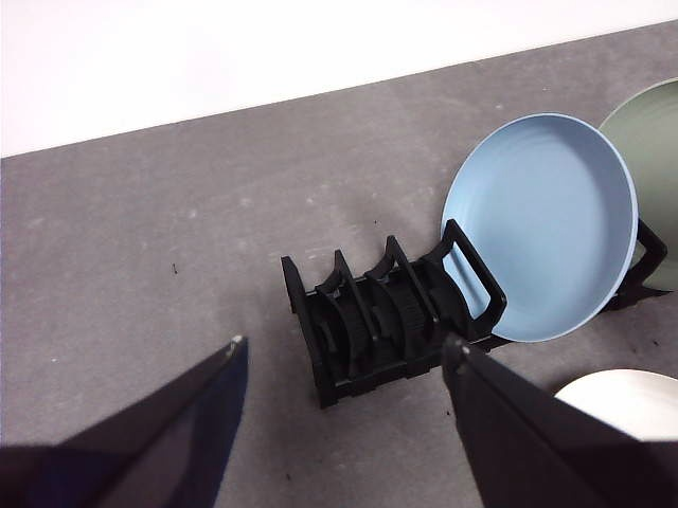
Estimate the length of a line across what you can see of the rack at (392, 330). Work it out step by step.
True size ~ 17.7 cm
Edges: (302, 332), (491, 275)
Apparent size = sqrt((491 - 302)**2 + (332 - 275)**2) = 197 px
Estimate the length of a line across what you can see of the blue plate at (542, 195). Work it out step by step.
True size ~ 19.0 cm
Edges: (502, 127), (592, 317)
Apparent size = sqrt((592 - 502)**2 + (317 - 127)**2) = 210 px
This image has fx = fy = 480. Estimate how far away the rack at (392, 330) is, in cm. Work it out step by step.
Distance = focal length * true size / apparent size = 480 * 17.7 / 197 = 43.1 cm
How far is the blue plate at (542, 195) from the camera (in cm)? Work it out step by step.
Distance = focal length * true size / apparent size = 480 * 19.0 / 210 = 43.4 cm
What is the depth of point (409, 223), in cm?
58.3
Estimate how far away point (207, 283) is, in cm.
53.2
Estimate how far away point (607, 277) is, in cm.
37.3
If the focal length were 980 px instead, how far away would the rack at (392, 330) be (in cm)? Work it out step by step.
Distance = focal length * true size / apparent size = 980 * 17.7 / 197 = 88.1 cm
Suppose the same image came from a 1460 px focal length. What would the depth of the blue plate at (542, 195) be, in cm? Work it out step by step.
Distance = focal length * true size / apparent size = 1460 * 19.0 / 210 = 132.1 cm
